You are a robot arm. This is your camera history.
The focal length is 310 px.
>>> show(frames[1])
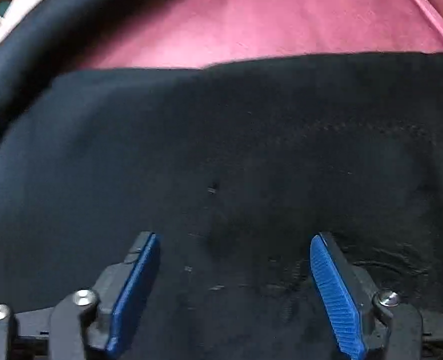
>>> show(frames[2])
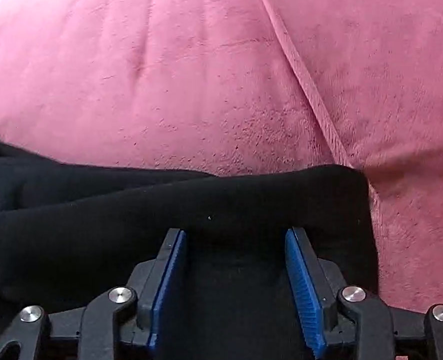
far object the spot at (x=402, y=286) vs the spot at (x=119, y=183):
the spot at (x=119, y=183)
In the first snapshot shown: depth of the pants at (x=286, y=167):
126 millimetres
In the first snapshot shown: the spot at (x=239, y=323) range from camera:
114 millimetres
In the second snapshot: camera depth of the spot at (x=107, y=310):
73 millimetres
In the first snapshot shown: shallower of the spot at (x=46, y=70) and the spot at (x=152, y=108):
the spot at (x=152, y=108)
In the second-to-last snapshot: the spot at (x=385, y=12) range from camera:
131 millimetres
